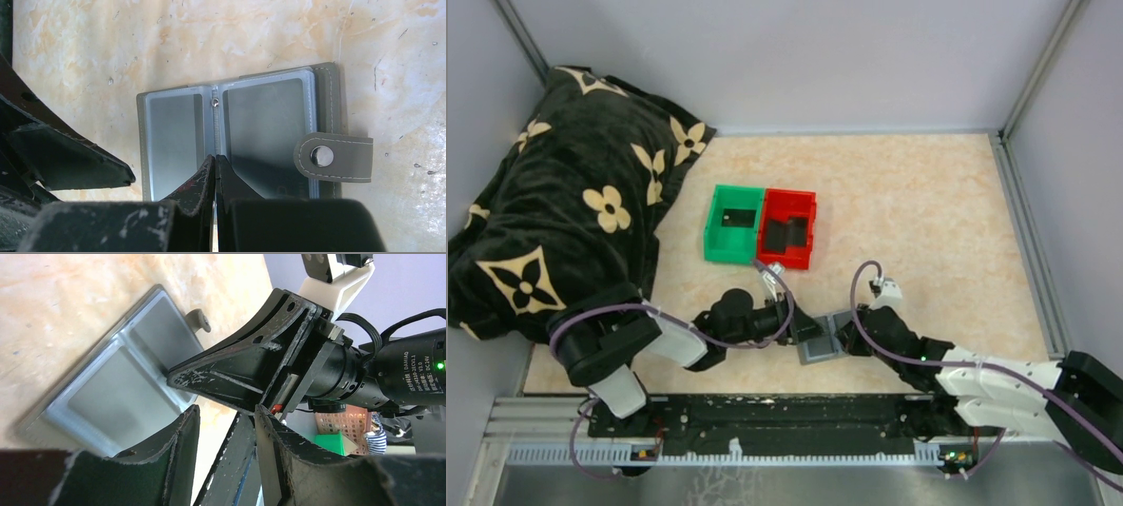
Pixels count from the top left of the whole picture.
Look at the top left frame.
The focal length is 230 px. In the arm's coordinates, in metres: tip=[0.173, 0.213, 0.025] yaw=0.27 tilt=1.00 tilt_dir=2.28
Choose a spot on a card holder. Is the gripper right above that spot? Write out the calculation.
Card holder: pixel (263, 120)
Where the gripper would land: (228, 156)
Gap right in the image ≈ 0.030 m
Gap up in the image ≈ 0.025 m
Image right, in the arm's axes = (cos(yaw), sin(yaw)) = (cos(0.27), sin(0.27)) = (0.964, 0.267)
Image up, in the arm's axes = (-sin(yaw), cos(yaw)) = (-0.267, 0.964)
Move = gap right × image right + gap up × image up = 0.030 × (0.964, 0.267) + 0.025 × (-0.267, 0.964) = (0.022, 0.032) m
New position = tip + move = (0.173, 0.213) + (0.022, 0.032) = (0.195, 0.245) m
Length of the move = √(0.022² + 0.032²) = 0.039 m
Lined up (within 0.02 m)? 0.039 ≥ 0.02, so no
